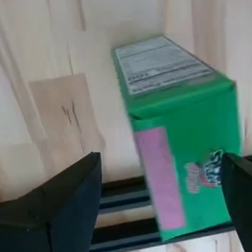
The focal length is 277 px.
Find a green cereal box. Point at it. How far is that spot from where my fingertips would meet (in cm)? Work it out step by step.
Where the fingertips would meet: at (164, 166), depth ≈ 10.9 cm
Green cereal box: at (190, 159), depth ≈ 12.0 cm
Forward = object depth - fingertip depth = 12.0 - 10.9 = 1.1 cm
Right of the fingertips ≈ 1.2 cm
Down from the fingertips ≈ -0.1 cm
Total distance = sqrt(forward^2 + right^2 + down^2) = sqrt(1.1^2 + 1.2^2 + (-0.1)^2) = 1.6 cm
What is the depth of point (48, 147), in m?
0.242
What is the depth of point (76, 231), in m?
0.076
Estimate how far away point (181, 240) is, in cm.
30.2
